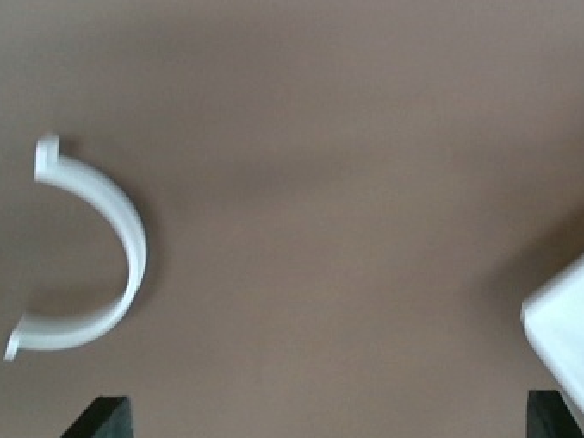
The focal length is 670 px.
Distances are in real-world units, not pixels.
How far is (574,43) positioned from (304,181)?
0.24 meters

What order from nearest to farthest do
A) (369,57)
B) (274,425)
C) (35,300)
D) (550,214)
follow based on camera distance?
1. (369,57)
2. (550,214)
3. (35,300)
4. (274,425)

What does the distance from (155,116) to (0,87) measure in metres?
0.12

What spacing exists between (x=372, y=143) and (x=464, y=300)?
0.17m

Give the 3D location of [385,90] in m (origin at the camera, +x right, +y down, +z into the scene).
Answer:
(0.073, -0.100, 0.513)

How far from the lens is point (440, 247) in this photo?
1.878ft

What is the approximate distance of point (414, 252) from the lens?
576 mm

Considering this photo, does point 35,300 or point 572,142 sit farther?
point 35,300

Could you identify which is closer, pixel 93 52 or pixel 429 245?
pixel 93 52

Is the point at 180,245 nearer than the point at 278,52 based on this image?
No

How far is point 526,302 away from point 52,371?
0.43 m

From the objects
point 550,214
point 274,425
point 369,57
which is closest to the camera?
point 369,57

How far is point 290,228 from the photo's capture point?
570 mm

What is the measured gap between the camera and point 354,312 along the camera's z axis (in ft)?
1.98

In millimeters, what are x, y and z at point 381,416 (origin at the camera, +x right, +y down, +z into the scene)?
(87, 189, 655)

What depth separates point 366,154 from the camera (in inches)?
21.17

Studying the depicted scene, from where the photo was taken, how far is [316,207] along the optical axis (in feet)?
1.84

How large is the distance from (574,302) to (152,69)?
394mm

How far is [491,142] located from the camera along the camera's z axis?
528mm

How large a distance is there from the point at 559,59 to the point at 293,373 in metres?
0.36

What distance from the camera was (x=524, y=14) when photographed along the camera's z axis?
1.575ft

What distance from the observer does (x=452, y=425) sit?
65.8cm

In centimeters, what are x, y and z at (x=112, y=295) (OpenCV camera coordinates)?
(-15.1, 6.4, 60.4)
